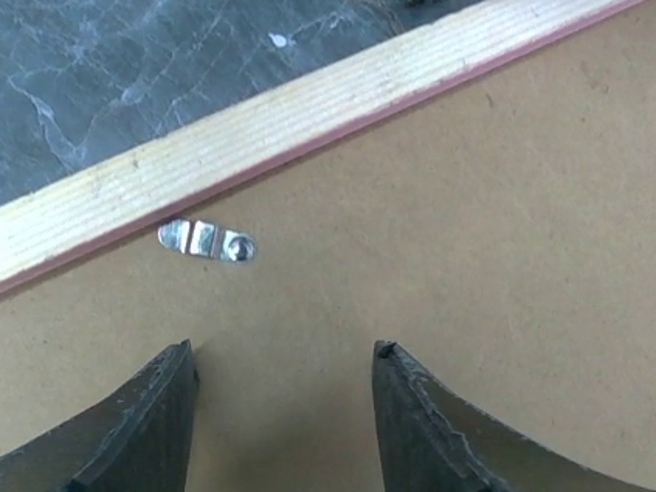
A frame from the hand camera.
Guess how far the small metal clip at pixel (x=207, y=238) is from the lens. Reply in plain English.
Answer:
Maybe 16 centimeters.
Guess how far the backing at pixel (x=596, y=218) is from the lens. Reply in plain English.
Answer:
Maybe 19 centimeters.
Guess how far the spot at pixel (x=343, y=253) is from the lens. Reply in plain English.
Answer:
Maybe 17 centimeters.
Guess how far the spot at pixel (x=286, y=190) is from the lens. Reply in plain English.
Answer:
Maybe 17 centimeters.
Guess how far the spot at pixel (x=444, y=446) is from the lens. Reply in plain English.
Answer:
Maybe 9 centimeters.
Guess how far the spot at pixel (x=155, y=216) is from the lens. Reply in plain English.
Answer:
Maybe 15 centimeters.
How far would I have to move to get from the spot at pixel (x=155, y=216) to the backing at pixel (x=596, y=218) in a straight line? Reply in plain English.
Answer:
Roughly 12 centimeters.
